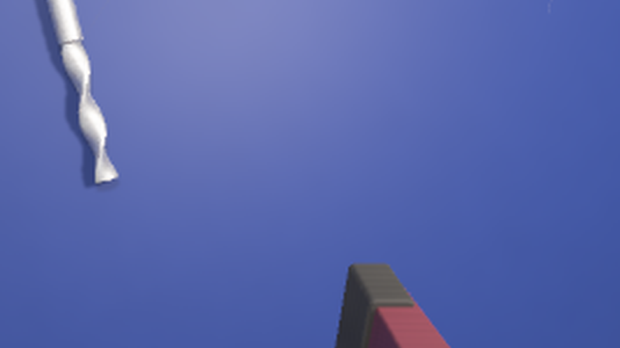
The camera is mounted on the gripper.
Operator: camera to pixel column 453, row 221 distance pls
Measure in cm. Leave out the unit.
Robot: 30.0
Operator: Is pixel column 542, row 216 farther from the camera than pixel column 402, row 42? Yes or no?
Robot: yes
Operator: Please report the distance between the lens and pixel column 147, row 54. Measure in cm. Leave out the unit.
Robot: 21.8
